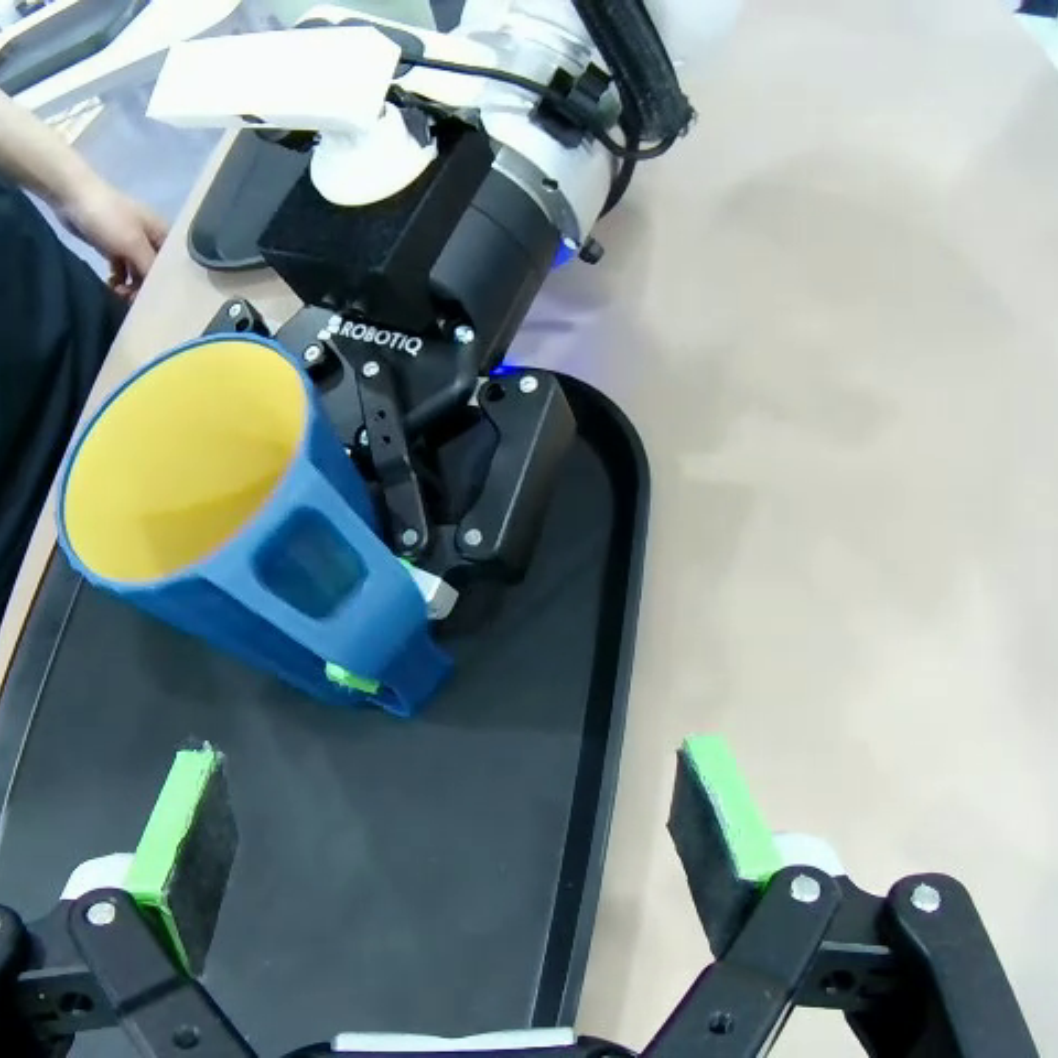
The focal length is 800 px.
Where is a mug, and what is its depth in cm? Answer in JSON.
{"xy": [239, 545], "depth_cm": 17.8}
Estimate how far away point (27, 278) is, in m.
0.422
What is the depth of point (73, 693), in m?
0.321
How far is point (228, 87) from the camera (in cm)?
17.6
